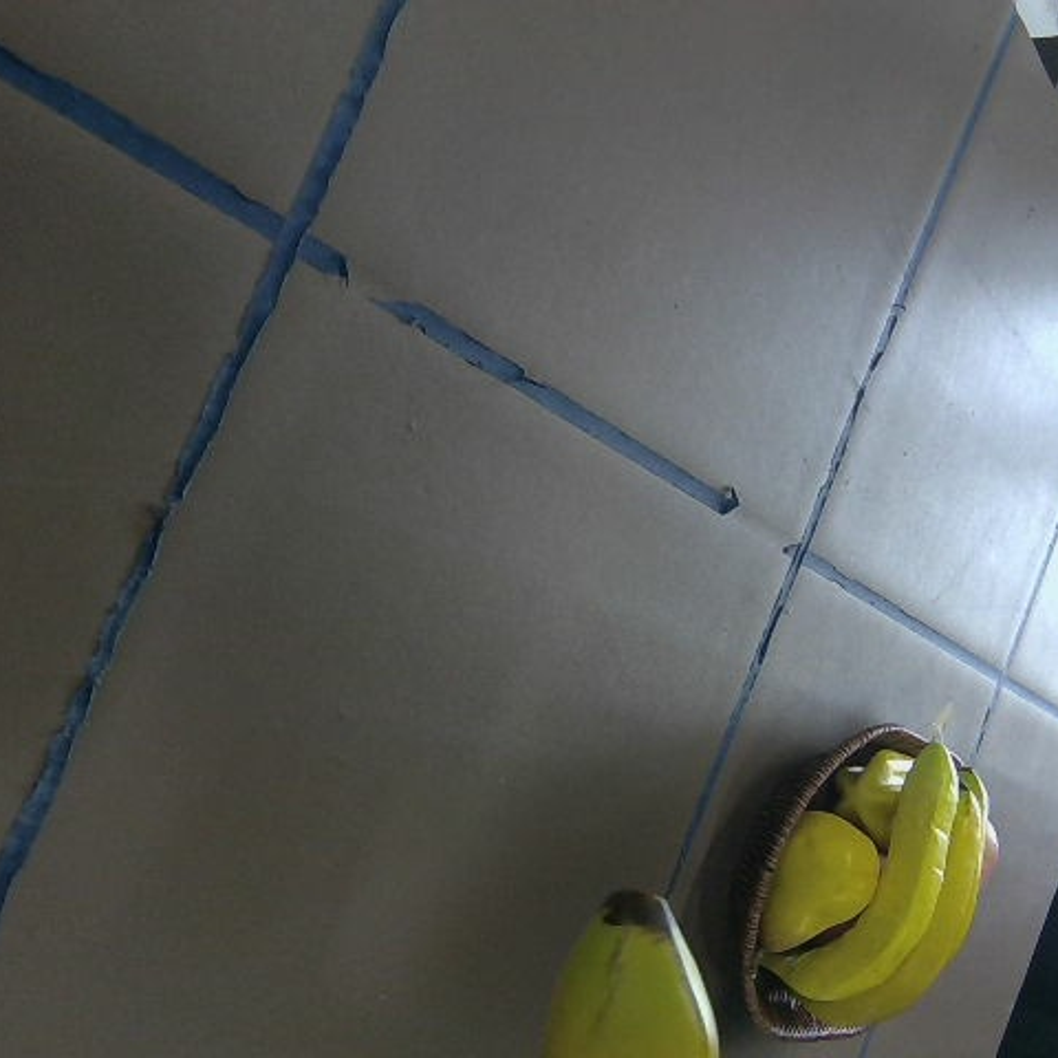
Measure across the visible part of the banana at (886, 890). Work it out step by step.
Real size ≈ 16.2 cm
Opposite edges: (805, 996), (958, 797)
Size in the image = √((958 − 805)² + (996 − 797)²) = 251 px
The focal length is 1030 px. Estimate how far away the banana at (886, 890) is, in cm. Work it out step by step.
Distance from the camera = focal length × real size / size in the image = 1030 × 16.2 / 251 = 66.5 cm
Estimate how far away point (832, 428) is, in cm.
64.6
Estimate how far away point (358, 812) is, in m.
0.449
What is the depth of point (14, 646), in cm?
33.3
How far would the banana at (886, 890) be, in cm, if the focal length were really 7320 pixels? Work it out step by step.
Distance from the camera = focal length × real size / size in the image = 7320 × 16.2 / 251 = 472.4 cm
